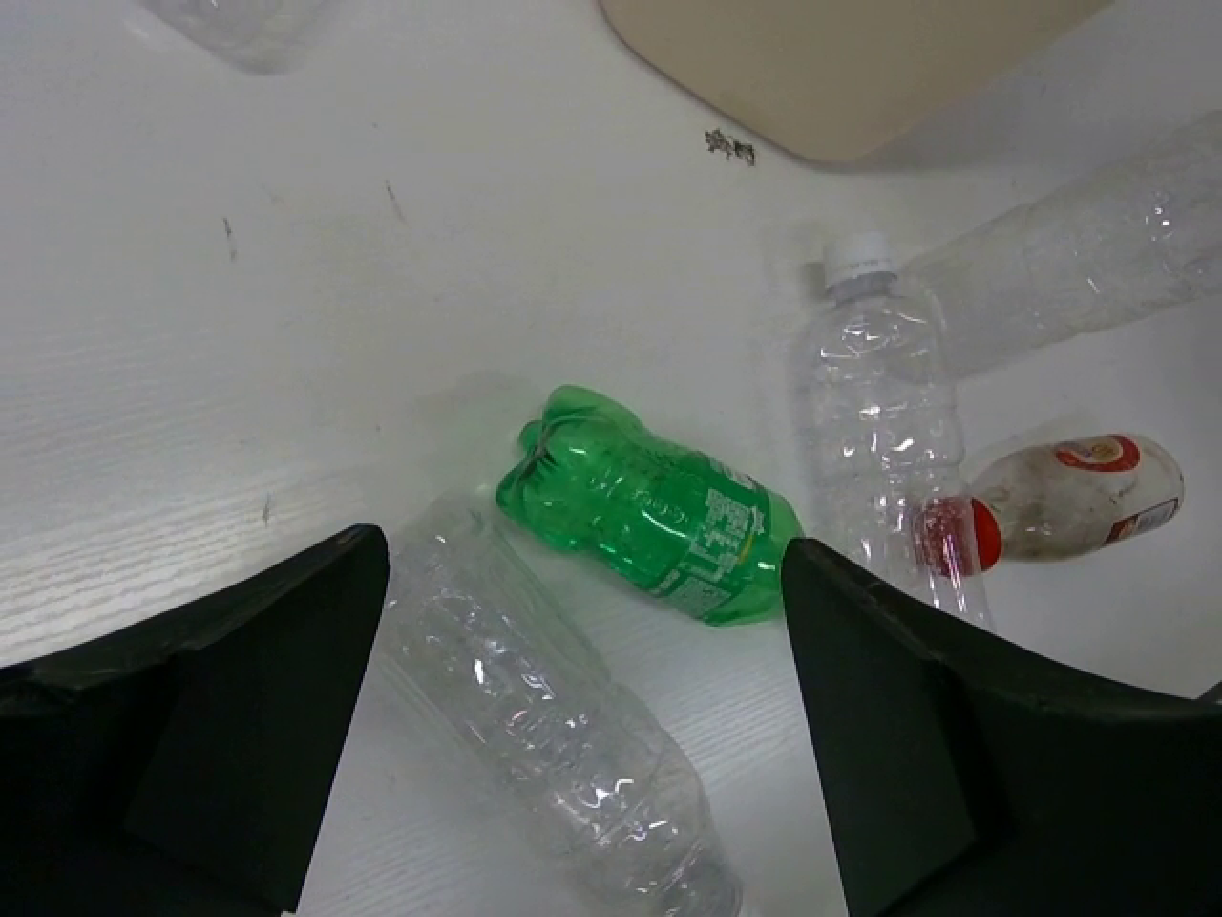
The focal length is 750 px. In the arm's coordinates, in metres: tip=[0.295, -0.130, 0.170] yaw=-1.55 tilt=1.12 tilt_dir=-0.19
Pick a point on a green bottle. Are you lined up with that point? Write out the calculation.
Green bottle: at (659, 505)
Spot straight below the gripper: (436, 579)
Gap right in the picture ≈ 0.070 m
Gap up in the picture ≈ 0.026 m
Picture right, in the arm's axes = (cos(yaw), sin(yaw)) = (cos(-1.55), sin(-1.55)) = (0.021, -1.000)
Picture up, in the arm's axes = (-sin(yaw), cos(yaw)) = (1.000, 0.021)
Move = gap right × picture right + gap up × picture up = 0.070 × (0.021, -1.000) + 0.026 × (1.000, 0.021) = (0.027, -0.069) m
Goal = tip + move = (0.295, -0.130) + (0.027, -0.069) = (0.322, -0.199) m
Length of the move = √(0.027² + (-0.069)²) = 0.074 m
Lined up (within 0.02 m)? 0.074 ≥ 0.02, so no
